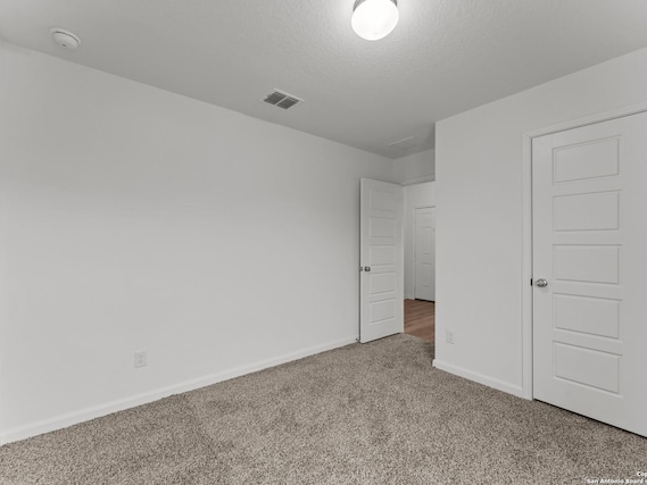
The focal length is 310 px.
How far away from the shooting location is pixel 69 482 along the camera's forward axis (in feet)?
5.24

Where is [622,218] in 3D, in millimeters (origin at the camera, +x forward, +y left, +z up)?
(2058, -1963, 157)

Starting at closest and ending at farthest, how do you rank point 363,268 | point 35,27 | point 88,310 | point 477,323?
point 35,27, point 88,310, point 477,323, point 363,268

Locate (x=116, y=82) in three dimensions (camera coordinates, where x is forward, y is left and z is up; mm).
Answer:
(2273, 1531, 1184)

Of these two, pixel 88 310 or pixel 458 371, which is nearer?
pixel 88 310

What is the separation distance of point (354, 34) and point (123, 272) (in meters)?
2.27

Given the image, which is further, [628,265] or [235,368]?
[235,368]

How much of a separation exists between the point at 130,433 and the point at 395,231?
11.4ft

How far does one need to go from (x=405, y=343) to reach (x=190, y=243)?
9.06 feet

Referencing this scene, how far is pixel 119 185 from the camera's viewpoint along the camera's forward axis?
2.29 metres

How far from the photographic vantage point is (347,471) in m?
1.67

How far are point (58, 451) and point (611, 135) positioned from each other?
4.03 m

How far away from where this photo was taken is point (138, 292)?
2.36 metres

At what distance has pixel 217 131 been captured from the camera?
9.15ft

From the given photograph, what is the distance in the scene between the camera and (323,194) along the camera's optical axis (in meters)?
3.64

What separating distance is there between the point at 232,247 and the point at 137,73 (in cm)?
152

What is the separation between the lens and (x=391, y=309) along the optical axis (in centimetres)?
422

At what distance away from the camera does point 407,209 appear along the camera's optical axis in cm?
738

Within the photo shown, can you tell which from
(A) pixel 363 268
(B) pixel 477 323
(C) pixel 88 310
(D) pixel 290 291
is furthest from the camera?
(A) pixel 363 268

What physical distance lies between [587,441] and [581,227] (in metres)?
1.39

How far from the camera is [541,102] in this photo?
2414mm

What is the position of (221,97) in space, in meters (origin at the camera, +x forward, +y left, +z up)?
(2.61, 0.87, 1.23)

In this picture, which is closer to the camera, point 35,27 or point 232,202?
point 35,27
